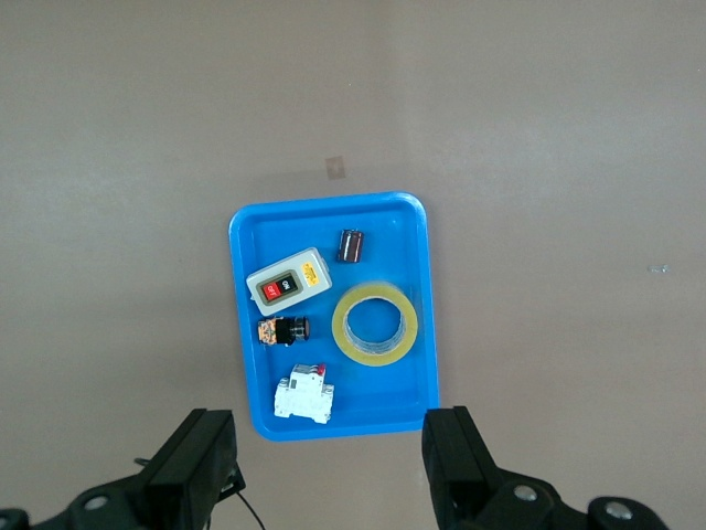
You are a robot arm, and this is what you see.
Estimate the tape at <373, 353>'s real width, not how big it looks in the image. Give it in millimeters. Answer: 113
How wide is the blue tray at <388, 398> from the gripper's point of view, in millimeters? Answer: 262
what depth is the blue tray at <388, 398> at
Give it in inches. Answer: 24.5
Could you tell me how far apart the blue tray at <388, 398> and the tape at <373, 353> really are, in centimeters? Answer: 9.4
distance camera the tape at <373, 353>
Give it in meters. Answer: 0.572
